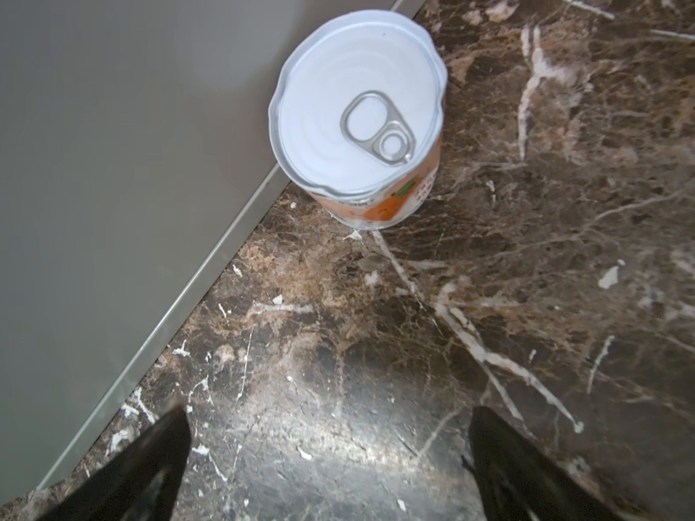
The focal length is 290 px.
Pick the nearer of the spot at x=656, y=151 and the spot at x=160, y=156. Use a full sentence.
Of the two, the spot at x=656, y=151 and the spot at x=160, y=156, the one nearest the camera is the spot at x=160, y=156.
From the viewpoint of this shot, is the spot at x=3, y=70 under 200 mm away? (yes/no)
Yes
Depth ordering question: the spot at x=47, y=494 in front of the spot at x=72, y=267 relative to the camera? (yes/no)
No
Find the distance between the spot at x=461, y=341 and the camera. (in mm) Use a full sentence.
The camera is separated from the spot at x=461, y=341 by 158 mm.
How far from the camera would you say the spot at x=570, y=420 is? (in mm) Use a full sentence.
The distance between the lens and the spot at x=570, y=420 is 145 mm.
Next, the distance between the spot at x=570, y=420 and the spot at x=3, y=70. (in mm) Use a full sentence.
A string stretched from the spot at x=570, y=420 to the spot at x=3, y=70 would measure 240 mm.
